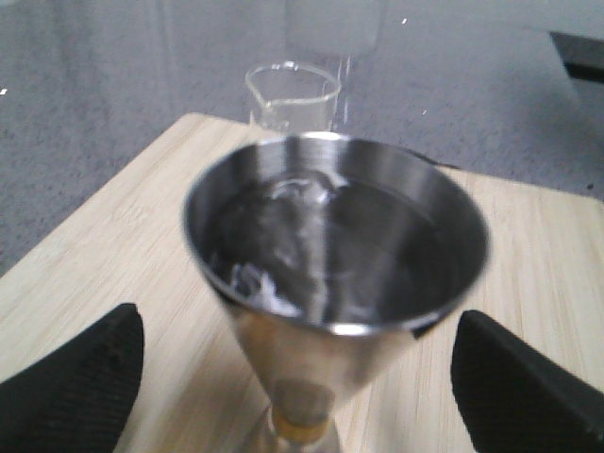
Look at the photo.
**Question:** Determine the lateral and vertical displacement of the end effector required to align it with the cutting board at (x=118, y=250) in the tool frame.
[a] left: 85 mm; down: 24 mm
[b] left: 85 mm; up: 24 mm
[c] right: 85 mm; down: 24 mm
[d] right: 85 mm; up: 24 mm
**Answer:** [a]

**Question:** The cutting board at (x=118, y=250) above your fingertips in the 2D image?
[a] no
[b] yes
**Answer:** [b]

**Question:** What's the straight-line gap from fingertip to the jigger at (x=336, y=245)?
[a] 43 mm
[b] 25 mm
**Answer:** [b]

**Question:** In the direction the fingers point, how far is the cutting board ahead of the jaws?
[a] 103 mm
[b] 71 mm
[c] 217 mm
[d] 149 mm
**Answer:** [a]

